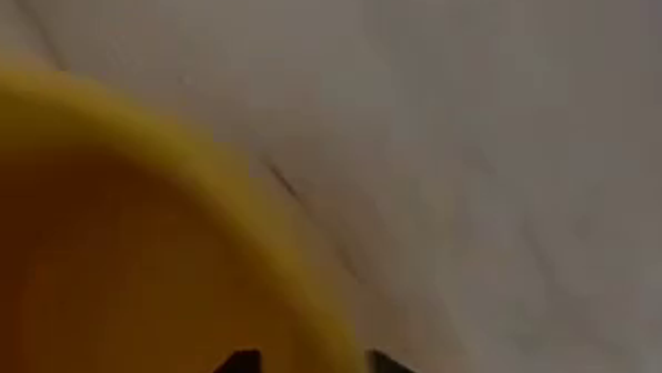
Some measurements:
the spot at pixel [78, 285] depth estimate:
0.145 m
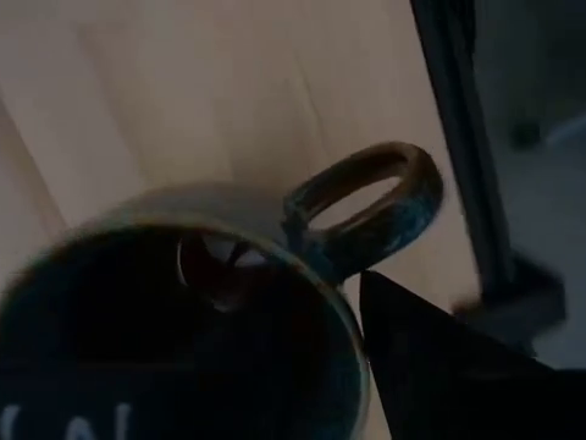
the spot at pixel [50, 220] depth estimate:
0.201 m
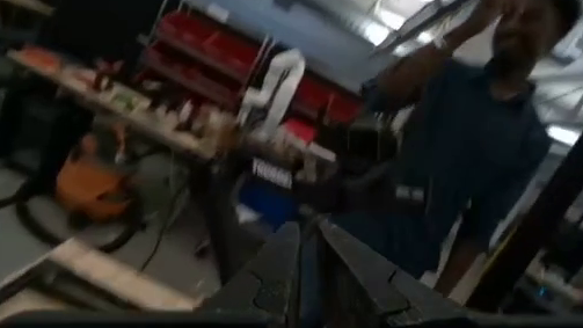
the spot at pixel [228, 35] depth estimate:
4.283 m
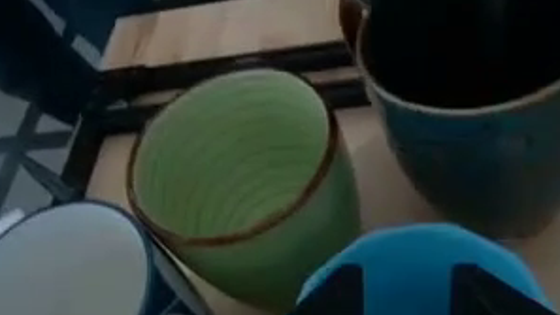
the spot at pixel [172, 134] depth estimate:
0.268 m
